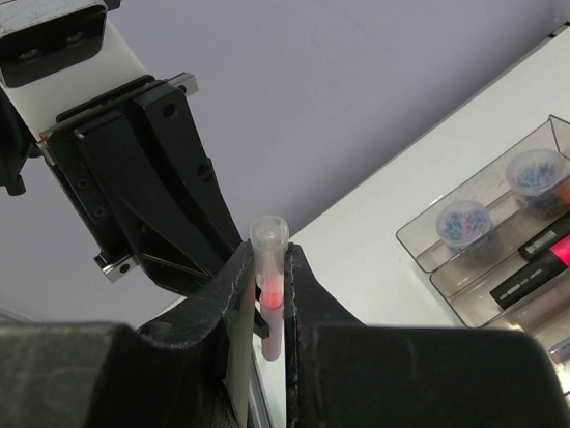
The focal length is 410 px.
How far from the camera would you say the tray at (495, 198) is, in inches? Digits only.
20.0
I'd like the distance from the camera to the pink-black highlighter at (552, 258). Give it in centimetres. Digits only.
40.1
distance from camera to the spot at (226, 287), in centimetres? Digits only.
10.0
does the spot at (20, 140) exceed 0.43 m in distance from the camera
no
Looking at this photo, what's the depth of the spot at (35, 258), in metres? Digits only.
0.632
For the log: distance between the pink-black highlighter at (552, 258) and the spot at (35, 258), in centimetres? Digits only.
69.4
